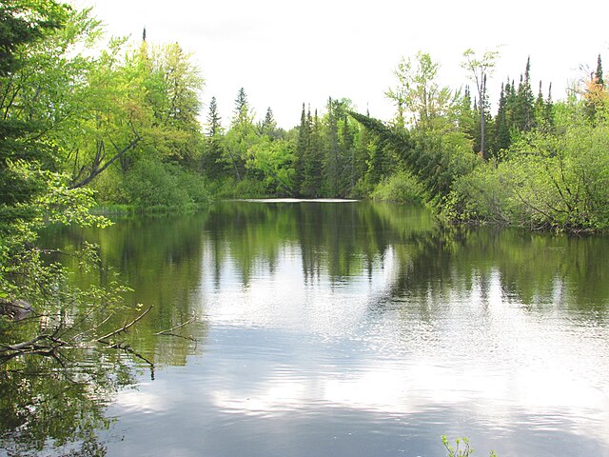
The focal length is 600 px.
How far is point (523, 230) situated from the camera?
31156mm

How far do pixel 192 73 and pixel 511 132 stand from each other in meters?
38.9

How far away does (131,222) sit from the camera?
37.8 meters

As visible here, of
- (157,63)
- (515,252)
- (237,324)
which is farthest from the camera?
(157,63)

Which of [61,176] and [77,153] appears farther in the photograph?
[77,153]

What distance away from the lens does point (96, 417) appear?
7141 millimetres

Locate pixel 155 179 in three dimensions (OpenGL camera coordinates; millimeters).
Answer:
(-12164, 4003, -48656)

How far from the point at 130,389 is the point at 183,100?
48.8 metres

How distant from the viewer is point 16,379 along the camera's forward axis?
325 inches

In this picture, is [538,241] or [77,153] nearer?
[538,241]

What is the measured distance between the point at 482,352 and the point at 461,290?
548cm

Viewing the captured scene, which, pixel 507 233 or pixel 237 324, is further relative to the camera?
pixel 507 233

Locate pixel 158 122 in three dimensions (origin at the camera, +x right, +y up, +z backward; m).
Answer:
(-12.16, 8.83, -49.59)

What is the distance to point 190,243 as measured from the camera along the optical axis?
26.0 metres

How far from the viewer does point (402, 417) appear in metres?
7.08

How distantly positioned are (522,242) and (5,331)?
21274 mm

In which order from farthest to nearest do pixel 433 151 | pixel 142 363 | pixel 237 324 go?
pixel 433 151 → pixel 237 324 → pixel 142 363

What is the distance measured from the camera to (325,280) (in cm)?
1666

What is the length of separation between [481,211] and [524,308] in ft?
75.6

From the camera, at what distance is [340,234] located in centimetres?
2984

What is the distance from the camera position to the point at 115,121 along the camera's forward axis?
43.2 meters

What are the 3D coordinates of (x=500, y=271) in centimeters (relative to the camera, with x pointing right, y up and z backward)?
(590, -131, -1798)

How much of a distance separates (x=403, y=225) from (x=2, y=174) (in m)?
30.0
